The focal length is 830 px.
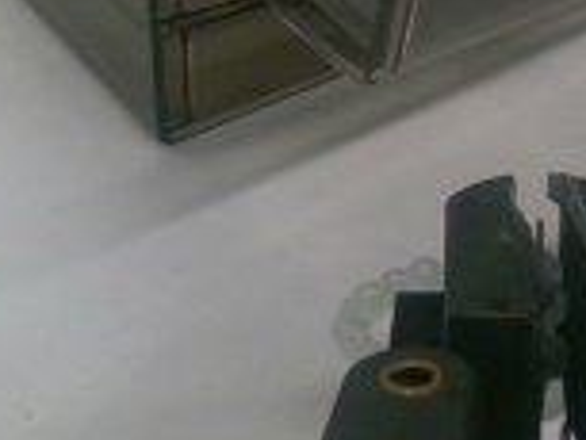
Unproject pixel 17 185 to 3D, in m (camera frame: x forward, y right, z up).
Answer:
(0.217, -0.065, 0.008)

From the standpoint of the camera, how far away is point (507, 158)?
238mm

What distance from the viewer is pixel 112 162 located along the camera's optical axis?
0.737 feet

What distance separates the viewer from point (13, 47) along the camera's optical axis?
255 mm

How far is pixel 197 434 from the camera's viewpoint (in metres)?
0.171

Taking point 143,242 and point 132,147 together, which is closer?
point 143,242

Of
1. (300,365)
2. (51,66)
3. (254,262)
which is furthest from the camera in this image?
(51,66)

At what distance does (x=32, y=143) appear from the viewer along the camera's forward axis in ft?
0.747

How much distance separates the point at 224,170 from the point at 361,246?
0.043 meters

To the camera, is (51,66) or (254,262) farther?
(51,66)

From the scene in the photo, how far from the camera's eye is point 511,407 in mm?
79

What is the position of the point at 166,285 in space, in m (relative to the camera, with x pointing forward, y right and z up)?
(0.197, -0.028, -0.015)

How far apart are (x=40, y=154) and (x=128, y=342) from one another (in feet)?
0.210

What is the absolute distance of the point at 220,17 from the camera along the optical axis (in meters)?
0.209

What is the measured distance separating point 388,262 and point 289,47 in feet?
0.222

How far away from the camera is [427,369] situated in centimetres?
7.5

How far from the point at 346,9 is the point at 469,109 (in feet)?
0.388

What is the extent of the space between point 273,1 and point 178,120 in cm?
7.5

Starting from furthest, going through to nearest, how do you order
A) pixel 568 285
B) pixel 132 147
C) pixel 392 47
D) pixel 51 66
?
1. pixel 51 66
2. pixel 132 147
3. pixel 392 47
4. pixel 568 285

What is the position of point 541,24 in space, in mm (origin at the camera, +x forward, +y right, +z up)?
(293, 91, 72)

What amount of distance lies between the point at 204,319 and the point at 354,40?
76mm

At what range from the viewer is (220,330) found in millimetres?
190
